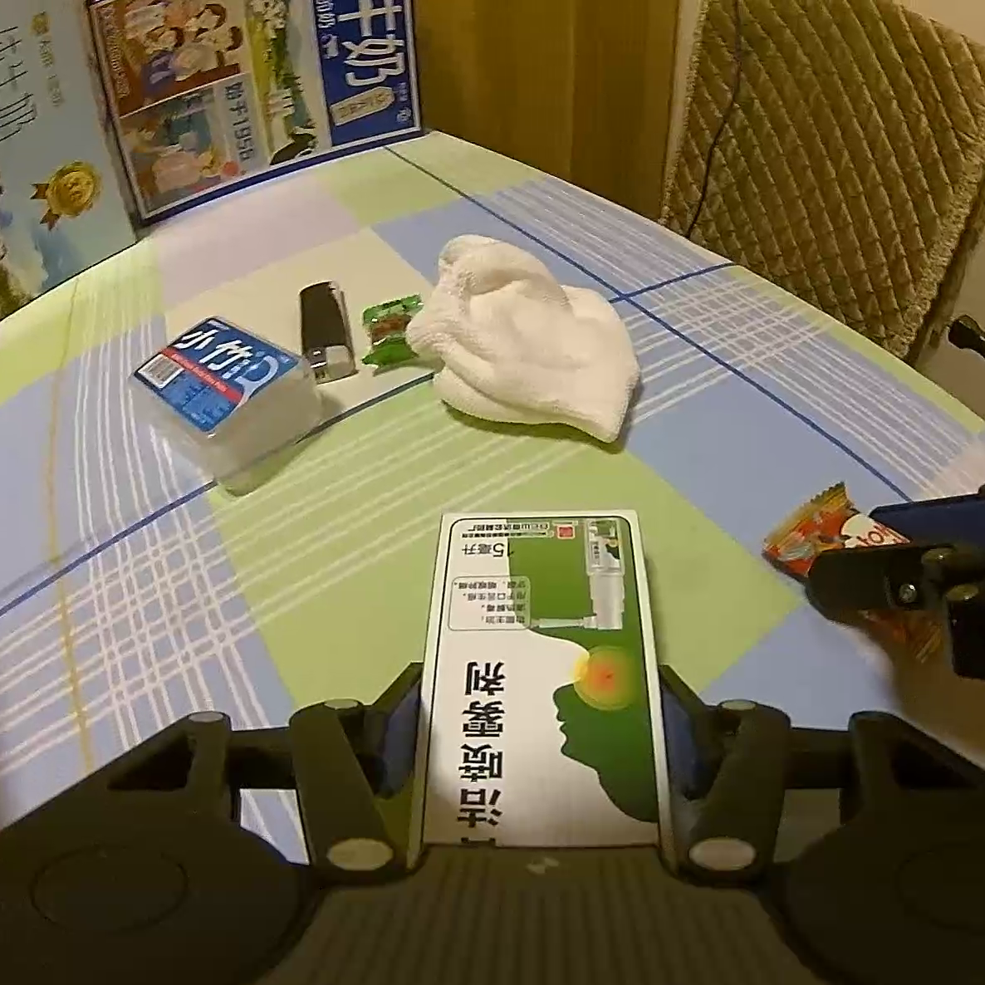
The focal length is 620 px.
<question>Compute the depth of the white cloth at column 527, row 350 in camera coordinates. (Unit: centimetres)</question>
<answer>~22.7 centimetres</answer>
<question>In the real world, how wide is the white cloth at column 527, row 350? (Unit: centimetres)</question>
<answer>~8.9 centimetres</answer>
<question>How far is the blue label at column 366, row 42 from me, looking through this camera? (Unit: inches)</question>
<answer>~16.1 inches</answer>
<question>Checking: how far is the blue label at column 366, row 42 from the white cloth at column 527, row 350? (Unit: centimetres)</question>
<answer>~43.1 centimetres</answer>
